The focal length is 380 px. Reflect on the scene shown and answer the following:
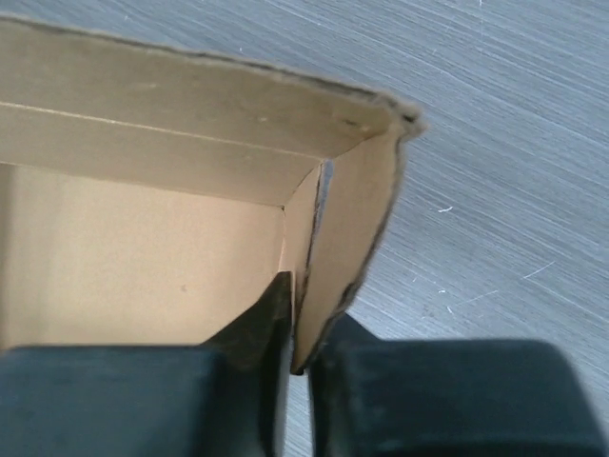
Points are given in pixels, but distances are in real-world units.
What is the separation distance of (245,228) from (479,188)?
0.22 meters

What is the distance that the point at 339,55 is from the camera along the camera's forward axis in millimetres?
352

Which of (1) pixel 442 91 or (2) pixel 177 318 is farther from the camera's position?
(2) pixel 177 318

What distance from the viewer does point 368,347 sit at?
0.04 m

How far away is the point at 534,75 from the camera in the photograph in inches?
12.63

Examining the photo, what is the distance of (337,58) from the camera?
35.2 centimetres

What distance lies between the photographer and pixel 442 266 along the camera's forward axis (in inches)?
13.03

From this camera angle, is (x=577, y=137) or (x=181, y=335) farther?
(x=181, y=335)

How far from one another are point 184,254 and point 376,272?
0.627ft

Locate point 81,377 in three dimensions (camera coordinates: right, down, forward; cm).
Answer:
(-1.9, 1.3, 3.3)

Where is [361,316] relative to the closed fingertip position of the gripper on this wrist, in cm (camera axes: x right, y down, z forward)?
(5.9, 5.9, 19.3)

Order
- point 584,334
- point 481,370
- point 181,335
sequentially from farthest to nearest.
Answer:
point 181,335
point 584,334
point 481,370

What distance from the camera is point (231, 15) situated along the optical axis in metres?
0.37

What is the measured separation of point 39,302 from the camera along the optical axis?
0.39 m

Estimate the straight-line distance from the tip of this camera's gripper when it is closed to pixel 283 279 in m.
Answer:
0.02

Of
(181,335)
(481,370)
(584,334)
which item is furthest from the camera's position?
(181,335)

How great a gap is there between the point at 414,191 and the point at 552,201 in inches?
4.52

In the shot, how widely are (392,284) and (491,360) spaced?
31.4cm

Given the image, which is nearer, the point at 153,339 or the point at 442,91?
the point at 442,91

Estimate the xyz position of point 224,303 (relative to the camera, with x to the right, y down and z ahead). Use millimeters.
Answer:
(-75, 70, 373)

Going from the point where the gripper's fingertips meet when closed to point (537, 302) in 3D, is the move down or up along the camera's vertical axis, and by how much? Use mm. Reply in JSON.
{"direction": "down", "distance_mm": 41}

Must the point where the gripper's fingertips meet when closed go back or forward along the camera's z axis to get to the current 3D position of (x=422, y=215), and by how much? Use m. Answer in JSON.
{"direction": "forward", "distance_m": 0.186}

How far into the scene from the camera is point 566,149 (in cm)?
31.5

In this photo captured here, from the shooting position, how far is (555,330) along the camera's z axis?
0.31 metres

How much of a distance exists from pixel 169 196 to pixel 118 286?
10.8cm

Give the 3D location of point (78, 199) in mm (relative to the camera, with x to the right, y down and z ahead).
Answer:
(-228, -34, 382)

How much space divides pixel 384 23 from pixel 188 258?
29.4 centimetres
